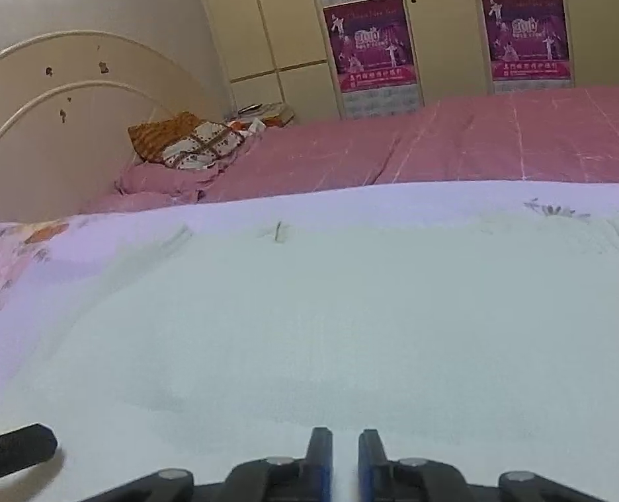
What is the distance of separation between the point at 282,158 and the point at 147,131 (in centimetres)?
55.9

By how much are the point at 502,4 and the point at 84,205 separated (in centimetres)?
192.8

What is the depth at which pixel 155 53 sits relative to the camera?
1.908m

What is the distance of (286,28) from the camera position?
2.296 m

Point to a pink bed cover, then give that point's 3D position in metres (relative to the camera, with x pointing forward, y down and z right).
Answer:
[491,146], at (1.157, -0.272, 0.447)

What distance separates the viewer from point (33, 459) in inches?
6.32

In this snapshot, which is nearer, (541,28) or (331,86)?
(541,28)

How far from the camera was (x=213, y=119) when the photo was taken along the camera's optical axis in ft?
7.584

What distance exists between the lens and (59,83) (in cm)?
140.1

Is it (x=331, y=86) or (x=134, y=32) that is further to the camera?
(x=331, y=86)

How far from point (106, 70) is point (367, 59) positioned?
1236 millimetres

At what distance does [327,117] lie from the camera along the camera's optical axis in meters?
2.493

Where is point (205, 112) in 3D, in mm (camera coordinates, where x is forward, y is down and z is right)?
(2254, -669, -498)

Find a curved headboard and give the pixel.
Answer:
[28,94]

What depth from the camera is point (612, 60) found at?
190.4 centimetres

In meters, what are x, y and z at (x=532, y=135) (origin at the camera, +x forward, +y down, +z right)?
(1.195, -0.328, 0.580)

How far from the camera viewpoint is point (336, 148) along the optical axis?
162.4cm

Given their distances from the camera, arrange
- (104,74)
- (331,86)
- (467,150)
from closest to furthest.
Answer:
(467,150), (104,74), (331,86)

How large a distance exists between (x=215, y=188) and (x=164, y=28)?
101.8 centimetres
